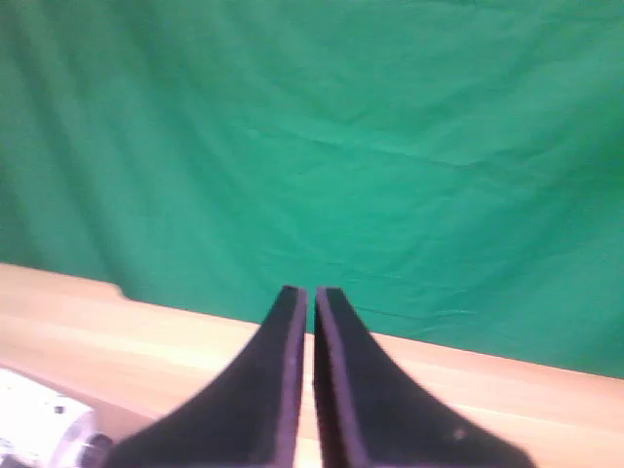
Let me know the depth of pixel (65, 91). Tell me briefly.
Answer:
Roughly 93.6 cm from the viewpoint.
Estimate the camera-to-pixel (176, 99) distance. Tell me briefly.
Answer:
Pixel (176, 99) sits about 91.2 cm away.
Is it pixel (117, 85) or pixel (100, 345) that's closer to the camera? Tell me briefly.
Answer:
Closer: pixel (100, 345)
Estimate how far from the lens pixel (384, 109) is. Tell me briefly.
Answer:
It's roughly 84.3 cm from the lens.
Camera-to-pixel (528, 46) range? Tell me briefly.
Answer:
75.3 cm, roughly.
